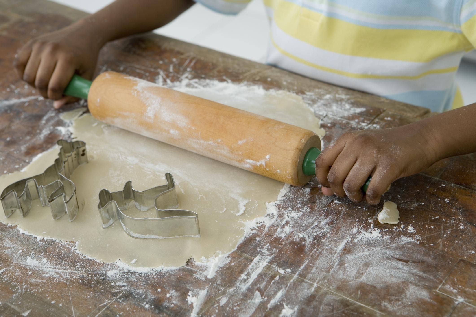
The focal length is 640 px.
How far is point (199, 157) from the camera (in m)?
0.71
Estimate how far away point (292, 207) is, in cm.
63.9
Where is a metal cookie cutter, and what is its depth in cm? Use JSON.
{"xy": [146, 202], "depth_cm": 65.3}
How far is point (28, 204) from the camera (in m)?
0.65
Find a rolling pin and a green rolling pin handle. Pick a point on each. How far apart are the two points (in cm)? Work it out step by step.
Rolling pin: pixel (201, 126), depth ~ 68.3 cm
Green rolling pin handle: pixel (312, 165), depth ~ 64.5 cm
Difference in the image plane ~ 12.0 cm
Depth difference = 68.3 - 64.5 = 3.8 cm
Straight-line distance = sqrt(difference in the image plane**2 + depth difference**2) = sqrt(12.0**2 + 3.8**2) = 12.6 cm
